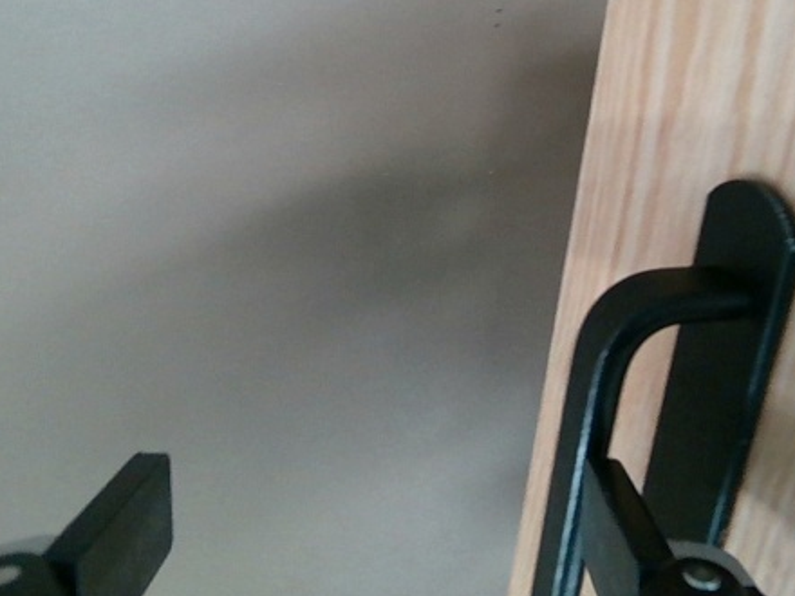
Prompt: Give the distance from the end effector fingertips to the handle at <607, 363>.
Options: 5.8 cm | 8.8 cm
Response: 5.8 cm

